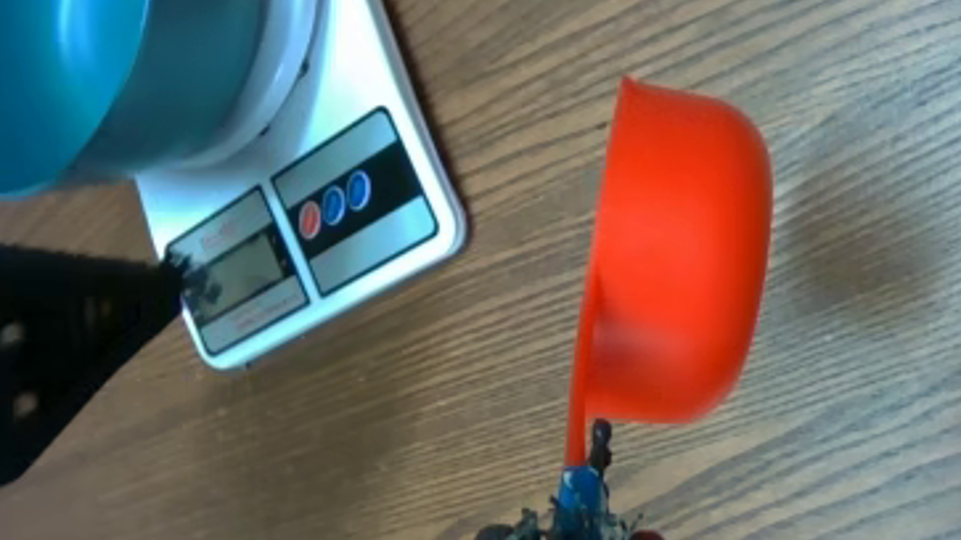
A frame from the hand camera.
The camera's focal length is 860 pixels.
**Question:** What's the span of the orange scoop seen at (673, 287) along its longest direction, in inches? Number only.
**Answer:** 2.2

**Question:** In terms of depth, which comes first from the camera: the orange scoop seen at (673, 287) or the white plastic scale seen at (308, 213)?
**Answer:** orange scoop

